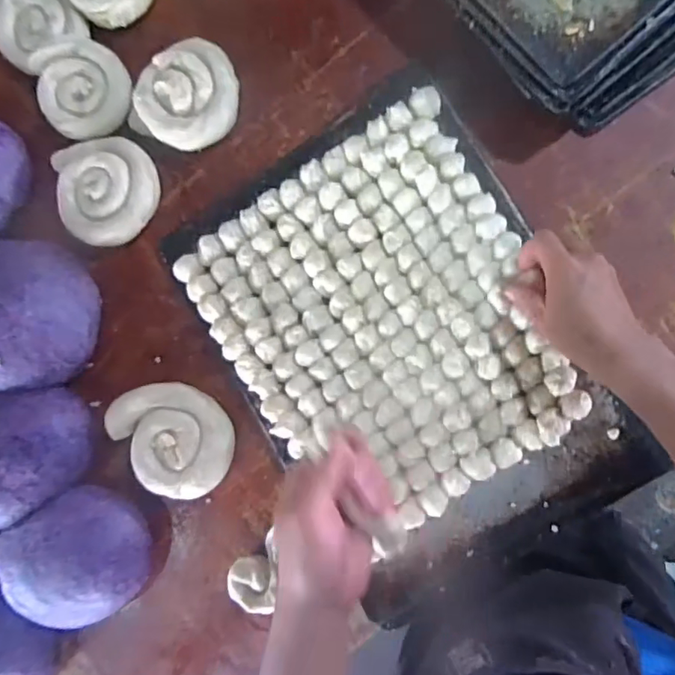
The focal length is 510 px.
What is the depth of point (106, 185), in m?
0.541
